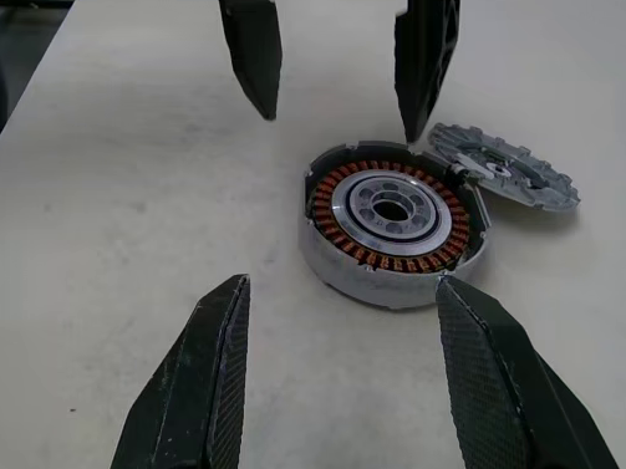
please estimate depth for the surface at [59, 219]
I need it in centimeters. about 23.0 centimeters
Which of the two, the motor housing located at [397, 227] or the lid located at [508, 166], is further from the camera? the lid
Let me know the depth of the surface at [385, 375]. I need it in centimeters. about 19.2 centimeters
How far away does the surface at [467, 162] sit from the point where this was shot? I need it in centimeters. about 25.7 centimeters
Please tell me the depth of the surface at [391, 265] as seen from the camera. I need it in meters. about 0.208 meters
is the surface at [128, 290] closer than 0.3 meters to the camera yes
